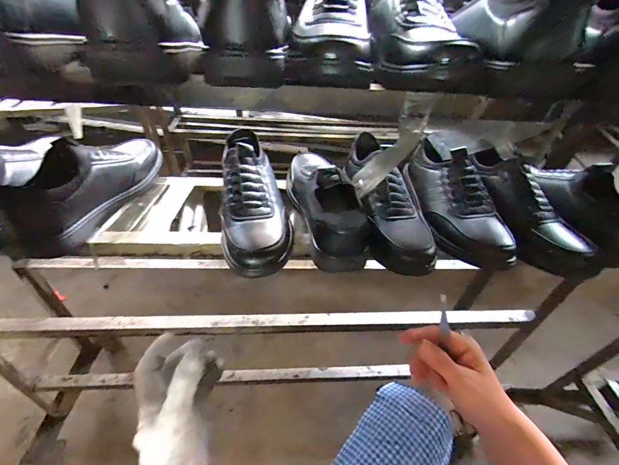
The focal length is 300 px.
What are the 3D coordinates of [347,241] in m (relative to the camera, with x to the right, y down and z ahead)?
(0.052, 0.012, 0.405)

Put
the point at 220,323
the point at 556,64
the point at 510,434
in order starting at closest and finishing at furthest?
1. the point at 510,434
2. the point at 556,64
3. the point at 220,323

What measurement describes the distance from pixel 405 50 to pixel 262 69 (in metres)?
0.153

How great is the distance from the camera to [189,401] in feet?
0.982

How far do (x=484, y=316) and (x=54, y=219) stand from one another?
2.720ft

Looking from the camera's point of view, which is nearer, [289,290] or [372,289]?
[372,289]

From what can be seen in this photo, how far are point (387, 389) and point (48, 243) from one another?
619 millimetres

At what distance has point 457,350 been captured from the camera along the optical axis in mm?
316

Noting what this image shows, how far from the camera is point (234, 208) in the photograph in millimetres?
424

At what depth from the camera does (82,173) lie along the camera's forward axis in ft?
1.399

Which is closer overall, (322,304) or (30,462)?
(30,462)

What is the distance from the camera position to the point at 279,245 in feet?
1.329

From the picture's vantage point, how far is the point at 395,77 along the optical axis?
1.104ft

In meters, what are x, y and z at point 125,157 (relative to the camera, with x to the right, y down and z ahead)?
(-0.317, -0.130, 0.511)

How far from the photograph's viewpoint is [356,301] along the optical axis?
1286 mm

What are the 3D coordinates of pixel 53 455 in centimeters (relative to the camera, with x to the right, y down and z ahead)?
(-71.5, 62.3, 82.9)

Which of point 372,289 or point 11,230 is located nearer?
point 11,230

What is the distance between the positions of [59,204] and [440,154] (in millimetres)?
605

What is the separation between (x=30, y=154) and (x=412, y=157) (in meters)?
0.667

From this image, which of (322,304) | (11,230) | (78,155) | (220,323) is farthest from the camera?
(322,304)

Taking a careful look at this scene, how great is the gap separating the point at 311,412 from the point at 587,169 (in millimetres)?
941

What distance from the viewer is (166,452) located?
279 mm

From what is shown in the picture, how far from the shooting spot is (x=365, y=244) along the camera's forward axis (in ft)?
1.373
